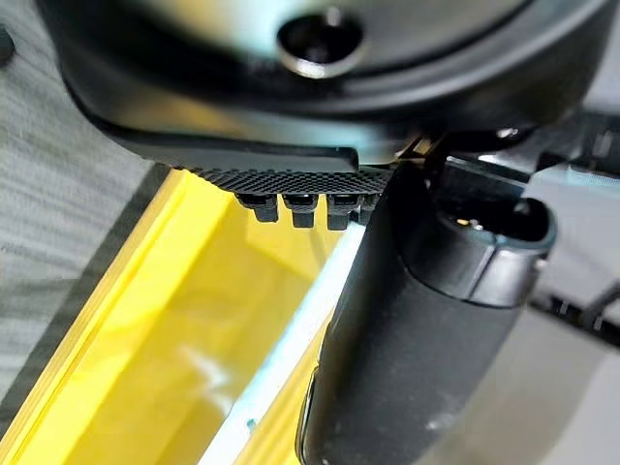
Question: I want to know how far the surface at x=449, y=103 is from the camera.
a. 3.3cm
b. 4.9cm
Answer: b

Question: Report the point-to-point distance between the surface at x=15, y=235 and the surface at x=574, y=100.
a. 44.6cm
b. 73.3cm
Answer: b

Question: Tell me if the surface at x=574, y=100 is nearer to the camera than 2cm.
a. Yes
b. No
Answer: b

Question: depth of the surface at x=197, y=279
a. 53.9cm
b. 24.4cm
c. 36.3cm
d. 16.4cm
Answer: a

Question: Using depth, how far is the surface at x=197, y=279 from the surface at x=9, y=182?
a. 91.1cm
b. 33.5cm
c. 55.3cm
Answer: b

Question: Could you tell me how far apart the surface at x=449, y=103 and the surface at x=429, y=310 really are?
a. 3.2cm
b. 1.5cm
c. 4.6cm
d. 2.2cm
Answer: c

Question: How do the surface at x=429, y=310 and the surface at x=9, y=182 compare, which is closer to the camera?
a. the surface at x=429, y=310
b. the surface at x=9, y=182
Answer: a

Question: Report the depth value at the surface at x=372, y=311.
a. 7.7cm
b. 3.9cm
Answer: a

